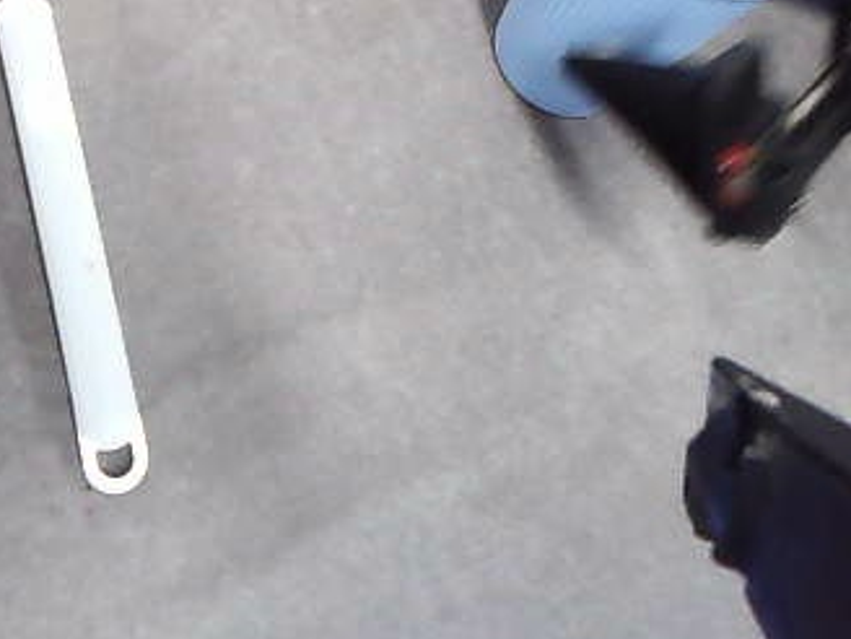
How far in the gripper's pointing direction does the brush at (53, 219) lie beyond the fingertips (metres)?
0.225 m.

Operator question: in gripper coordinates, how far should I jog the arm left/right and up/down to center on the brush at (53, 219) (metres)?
Left: 0.089 m, down: 0.073 m.

